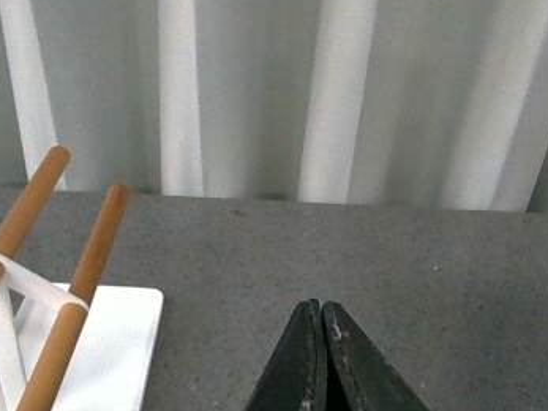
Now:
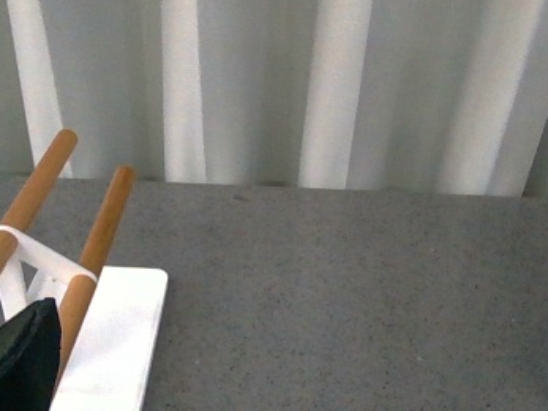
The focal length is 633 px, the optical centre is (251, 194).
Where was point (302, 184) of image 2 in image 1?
[302, 198]
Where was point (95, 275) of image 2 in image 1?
[86, 302]
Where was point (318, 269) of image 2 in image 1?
[318, 288]
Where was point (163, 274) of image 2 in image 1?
[158, 293]
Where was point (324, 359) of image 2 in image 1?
hidden
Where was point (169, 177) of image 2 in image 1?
[166, 191]
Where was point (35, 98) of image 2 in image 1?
[28, 110]
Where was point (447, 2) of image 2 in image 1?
[452, 13]
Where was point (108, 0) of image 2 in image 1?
[103, 10]
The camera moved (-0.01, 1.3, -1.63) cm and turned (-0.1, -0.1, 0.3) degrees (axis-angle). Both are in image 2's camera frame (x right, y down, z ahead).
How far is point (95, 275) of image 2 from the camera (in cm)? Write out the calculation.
Match in image 1: (86, 302)
Lens distortion: small
Without the rotation = (86, 302) rotated by (0.1, 0.1, -0.3) degrees = (88, 302)
Parallax in y = 302 - 275 = 27 px
Pixels from centre = 302 - 194 = 108 px
Depth = (focal length · move down - pixels from centre · move ahead) / parallax = (633 · 1.3 - 108 · (-1.63)) / 27 = (822.9 - (-176.04)) / 27 = 998.94 / 27 = 37.0 cm
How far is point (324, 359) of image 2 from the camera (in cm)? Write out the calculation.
Match in image 1: hidden, so can't triangulate
Depth ≈ 46.8 cm
